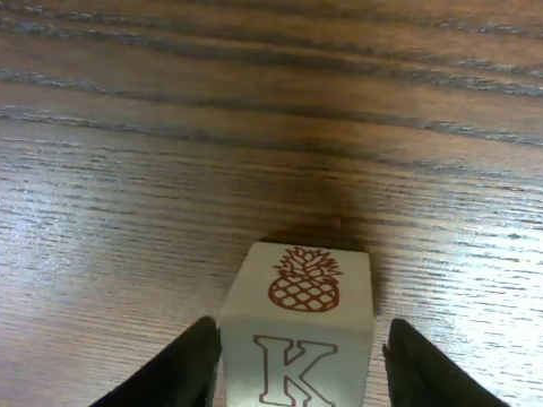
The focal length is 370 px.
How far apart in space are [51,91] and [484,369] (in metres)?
0.141

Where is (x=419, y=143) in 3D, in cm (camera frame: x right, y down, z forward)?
(3.4, -1.4, 8.2)

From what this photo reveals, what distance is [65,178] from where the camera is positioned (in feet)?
0.346

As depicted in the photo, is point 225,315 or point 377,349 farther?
point 377,349

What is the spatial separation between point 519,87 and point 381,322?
0.229ft

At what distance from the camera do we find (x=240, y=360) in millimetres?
77

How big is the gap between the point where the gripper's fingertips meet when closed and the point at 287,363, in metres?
0.020

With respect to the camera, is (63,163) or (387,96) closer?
(387,96)

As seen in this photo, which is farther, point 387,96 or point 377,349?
point 377,349

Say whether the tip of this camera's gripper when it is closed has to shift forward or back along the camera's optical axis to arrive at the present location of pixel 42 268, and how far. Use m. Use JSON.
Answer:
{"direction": "forward", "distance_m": 0.026}

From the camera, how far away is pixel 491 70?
0.242 feet

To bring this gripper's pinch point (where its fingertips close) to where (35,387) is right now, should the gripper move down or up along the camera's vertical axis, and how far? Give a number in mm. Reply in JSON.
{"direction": "down", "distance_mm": 35}

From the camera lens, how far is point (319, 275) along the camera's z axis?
85 millimetres

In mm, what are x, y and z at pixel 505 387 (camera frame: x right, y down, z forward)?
(70, 55, 104)

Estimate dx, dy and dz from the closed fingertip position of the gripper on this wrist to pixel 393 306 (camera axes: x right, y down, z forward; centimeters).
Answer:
(2.7, -0.5, 0.6)

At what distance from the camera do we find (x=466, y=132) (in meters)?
0.079

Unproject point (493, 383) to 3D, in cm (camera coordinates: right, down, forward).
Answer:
(6.7, 5.4, 10.4)

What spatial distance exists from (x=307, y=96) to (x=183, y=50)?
3.0cm

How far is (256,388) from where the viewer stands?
0.079 meters

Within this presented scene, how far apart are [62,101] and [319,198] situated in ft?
0.228

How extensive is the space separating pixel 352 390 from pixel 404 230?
40 mm

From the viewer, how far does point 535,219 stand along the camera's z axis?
84 mm

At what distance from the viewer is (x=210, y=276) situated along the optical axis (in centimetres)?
10.9

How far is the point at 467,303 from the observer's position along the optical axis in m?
0.096

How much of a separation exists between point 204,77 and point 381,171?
0.047 metres
